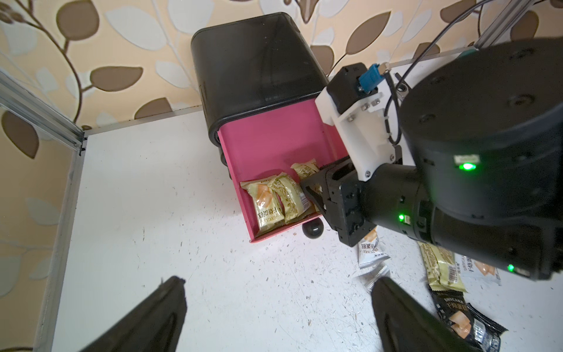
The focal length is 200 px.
(1) What translation, sideways and vertical only, points the jaws at the black packet seen at (451,301)? Tell me briefly.
Solution: About 10.7 inches right and 8.7 inches down.
(2) Report the depth value at the black packet seen at (451,301). Tell me briefly.
Solution: Roughly 12.2 inches from the viewpoint.
